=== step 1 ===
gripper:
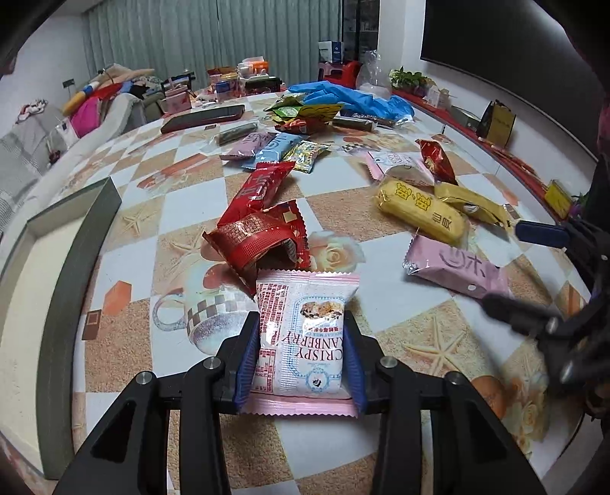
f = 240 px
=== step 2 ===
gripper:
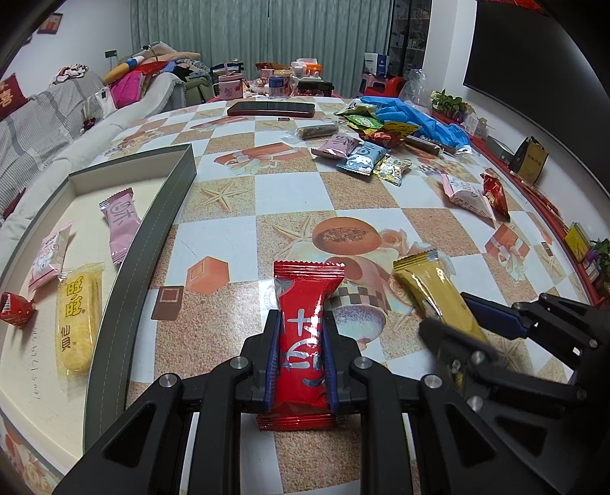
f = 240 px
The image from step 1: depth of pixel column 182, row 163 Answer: around 9.7 in
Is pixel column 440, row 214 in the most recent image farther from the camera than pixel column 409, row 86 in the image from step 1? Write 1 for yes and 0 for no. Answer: 0
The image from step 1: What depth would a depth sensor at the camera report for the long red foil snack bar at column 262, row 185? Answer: around 6.7 in
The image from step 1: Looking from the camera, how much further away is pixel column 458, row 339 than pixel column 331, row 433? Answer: around 1.0 in
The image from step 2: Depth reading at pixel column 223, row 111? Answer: around 15.1 in
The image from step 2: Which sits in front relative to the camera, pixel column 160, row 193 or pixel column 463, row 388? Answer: pixel column 463, row 388
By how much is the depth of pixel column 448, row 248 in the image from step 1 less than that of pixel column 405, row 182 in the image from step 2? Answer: 3.6 in
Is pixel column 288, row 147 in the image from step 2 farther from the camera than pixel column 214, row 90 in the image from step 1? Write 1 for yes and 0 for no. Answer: 0
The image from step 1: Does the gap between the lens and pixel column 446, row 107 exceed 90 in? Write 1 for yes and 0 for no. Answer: 0
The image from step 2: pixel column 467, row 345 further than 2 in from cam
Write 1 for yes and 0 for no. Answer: 1
